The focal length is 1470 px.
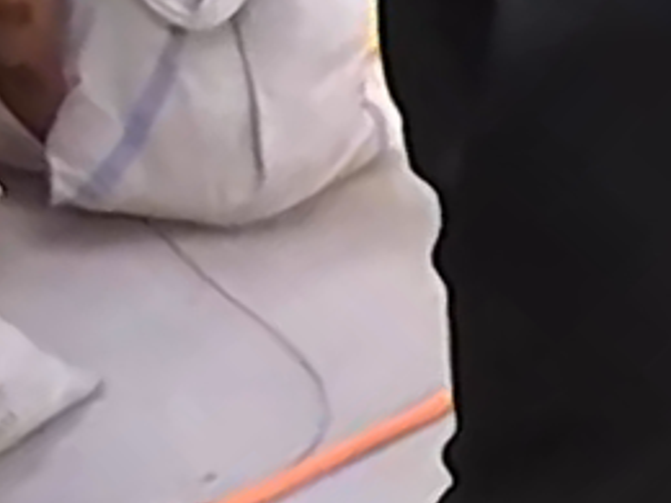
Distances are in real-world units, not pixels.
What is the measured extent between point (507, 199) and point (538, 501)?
0.523 ft

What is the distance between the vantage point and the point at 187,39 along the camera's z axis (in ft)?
7.13

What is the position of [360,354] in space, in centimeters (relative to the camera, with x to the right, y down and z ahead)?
(3.0, 12.7, 180.9)

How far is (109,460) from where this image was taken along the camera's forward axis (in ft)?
5.56

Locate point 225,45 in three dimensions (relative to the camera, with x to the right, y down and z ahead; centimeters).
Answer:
(-16.6, -31.1, 221.2)

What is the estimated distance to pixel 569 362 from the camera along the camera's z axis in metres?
0.72

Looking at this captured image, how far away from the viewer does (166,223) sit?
2.27m

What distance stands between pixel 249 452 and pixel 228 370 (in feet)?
0.66

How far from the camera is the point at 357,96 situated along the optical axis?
217.7cm

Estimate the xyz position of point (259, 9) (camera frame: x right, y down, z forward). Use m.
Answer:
(-0.118, -0.373, 2.261)

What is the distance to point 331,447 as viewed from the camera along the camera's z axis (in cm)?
169.8

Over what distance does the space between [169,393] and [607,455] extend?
1184 mm

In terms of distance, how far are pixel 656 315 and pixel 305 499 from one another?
1.02 meters

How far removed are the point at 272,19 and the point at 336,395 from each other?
2.346ft

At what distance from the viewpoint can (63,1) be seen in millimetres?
2207

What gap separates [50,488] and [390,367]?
1.412 ft

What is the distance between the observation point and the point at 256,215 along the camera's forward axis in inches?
91.05

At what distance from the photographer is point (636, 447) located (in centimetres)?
68.4
